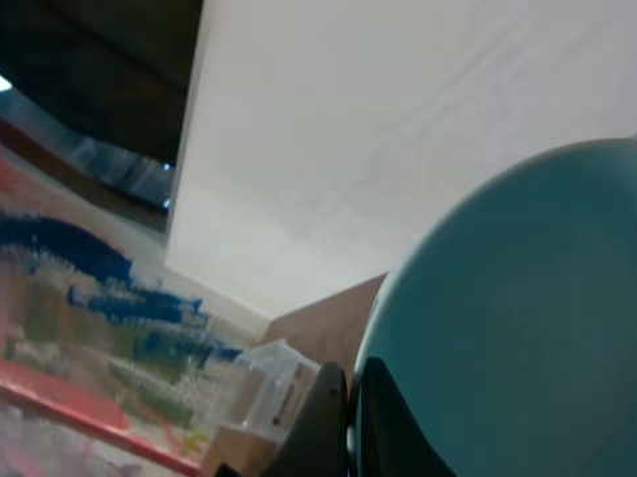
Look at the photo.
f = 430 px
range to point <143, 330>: 1.192 m
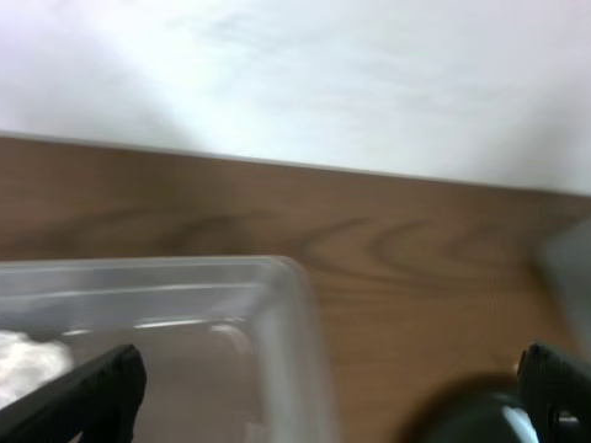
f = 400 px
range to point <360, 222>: 0.441 m
